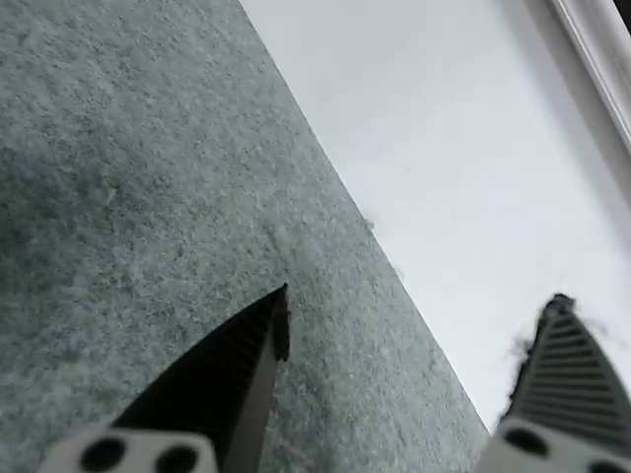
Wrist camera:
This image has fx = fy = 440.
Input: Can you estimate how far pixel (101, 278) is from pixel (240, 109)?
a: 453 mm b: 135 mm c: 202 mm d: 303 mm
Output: c
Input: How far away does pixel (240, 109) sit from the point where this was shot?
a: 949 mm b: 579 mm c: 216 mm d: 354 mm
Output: d
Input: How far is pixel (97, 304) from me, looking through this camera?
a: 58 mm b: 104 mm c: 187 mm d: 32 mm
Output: c
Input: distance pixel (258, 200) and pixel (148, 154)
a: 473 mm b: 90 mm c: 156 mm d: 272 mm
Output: b
